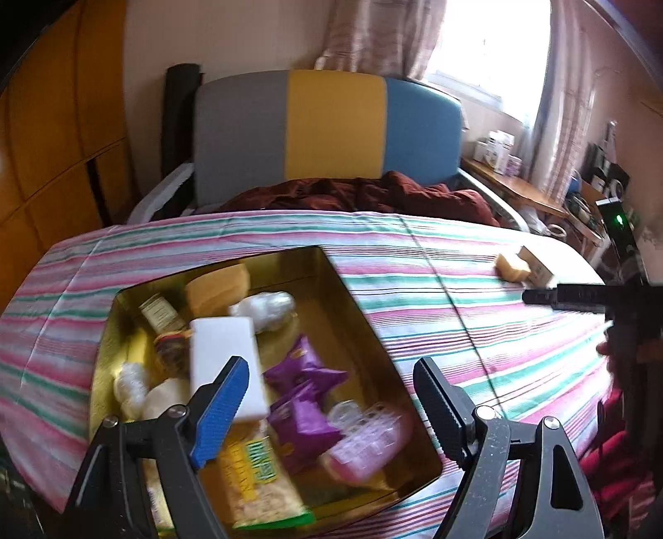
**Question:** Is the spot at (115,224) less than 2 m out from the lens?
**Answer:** Yes.

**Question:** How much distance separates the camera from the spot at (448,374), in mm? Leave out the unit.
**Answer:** 246

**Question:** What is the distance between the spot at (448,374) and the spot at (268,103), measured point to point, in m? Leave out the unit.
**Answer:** 0.986

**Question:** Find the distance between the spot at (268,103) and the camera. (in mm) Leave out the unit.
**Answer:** 732

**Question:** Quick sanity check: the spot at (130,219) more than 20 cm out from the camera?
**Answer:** Yes.

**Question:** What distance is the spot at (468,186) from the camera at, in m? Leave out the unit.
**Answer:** 0.903

